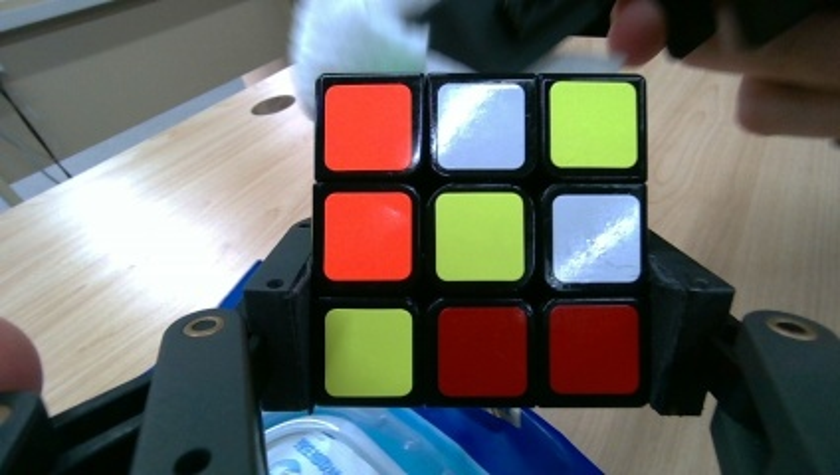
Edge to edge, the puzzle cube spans 5.9cm.
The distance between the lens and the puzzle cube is 7.6cm.
